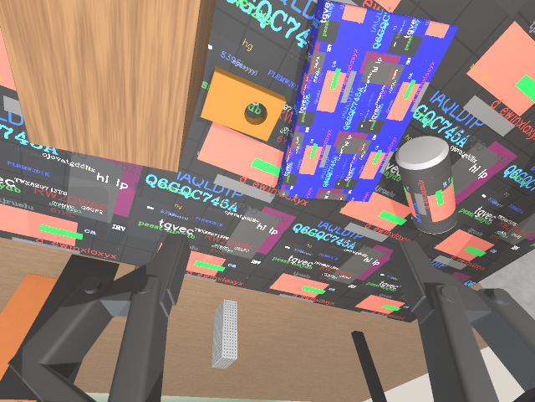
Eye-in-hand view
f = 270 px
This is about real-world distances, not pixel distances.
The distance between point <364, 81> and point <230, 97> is 12.6 cm.
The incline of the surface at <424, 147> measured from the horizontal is 90°.
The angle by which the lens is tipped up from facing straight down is 41°.
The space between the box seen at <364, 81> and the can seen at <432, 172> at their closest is 1.0 cm.
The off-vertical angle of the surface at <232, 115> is 90°.
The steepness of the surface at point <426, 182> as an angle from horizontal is 21°.
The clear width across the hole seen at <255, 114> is 2.3 cm.
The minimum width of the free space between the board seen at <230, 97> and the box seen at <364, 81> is 1.2 cm.
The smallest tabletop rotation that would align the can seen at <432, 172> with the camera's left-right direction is 60°.
